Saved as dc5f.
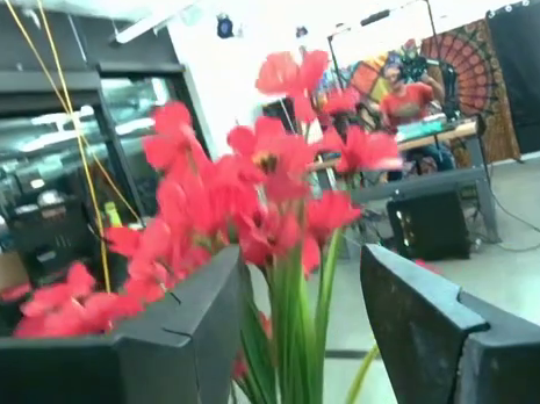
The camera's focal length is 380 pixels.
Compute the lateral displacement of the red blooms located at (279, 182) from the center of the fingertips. Left 0.008 m.
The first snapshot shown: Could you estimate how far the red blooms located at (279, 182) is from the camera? About 0.149 m.
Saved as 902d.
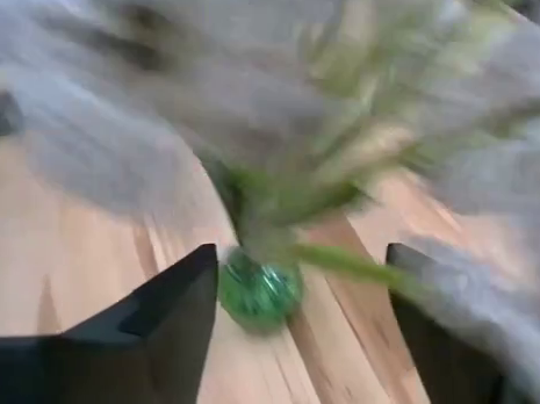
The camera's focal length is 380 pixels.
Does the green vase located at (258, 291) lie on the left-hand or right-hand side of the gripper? Left.
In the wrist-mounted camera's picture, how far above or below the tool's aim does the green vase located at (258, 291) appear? Down 0.101 m.
